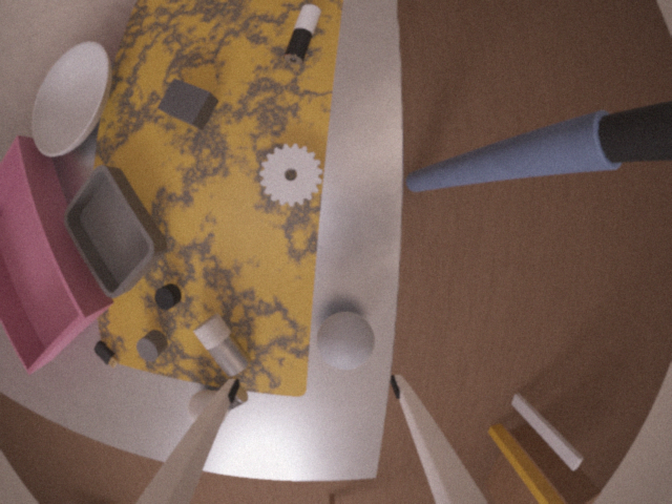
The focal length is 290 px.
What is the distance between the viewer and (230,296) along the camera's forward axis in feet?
0.96

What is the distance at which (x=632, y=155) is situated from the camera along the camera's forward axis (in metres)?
0.23

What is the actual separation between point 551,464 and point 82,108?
7.640ft

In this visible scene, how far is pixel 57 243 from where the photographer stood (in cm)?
22.6

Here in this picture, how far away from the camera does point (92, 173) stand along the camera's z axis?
0.770ft

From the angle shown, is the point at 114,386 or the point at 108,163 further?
the point at 114,386

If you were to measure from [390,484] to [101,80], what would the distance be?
2259 mm

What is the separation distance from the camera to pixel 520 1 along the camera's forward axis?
1.08m

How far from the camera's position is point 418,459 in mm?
1468

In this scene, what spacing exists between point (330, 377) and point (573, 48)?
7.570 feet

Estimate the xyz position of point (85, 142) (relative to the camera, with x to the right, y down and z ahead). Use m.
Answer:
(-0.312, -0.137, 0.253)

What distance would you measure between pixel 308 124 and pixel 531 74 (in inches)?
65.51

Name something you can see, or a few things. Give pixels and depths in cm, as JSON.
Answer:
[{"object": "block", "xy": [188, 103], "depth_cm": 23.4}, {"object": "gear", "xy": [286, 164], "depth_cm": 26.4}, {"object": "cap", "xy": [167, 296], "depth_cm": 26.7}, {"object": "tray", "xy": [113, 231], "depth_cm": 27.0}, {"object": "ball", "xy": [345, 340], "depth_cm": 24.9}, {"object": "battery", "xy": [223, 344], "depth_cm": 26.8}]

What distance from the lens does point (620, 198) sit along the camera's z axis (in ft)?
4.27

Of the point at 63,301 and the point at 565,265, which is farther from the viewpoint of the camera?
the point at 565,265

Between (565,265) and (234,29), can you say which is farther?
(565,265)

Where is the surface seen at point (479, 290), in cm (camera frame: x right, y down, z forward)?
(70.3, 18.8, 131.2)

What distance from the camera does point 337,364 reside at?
0.837 feet
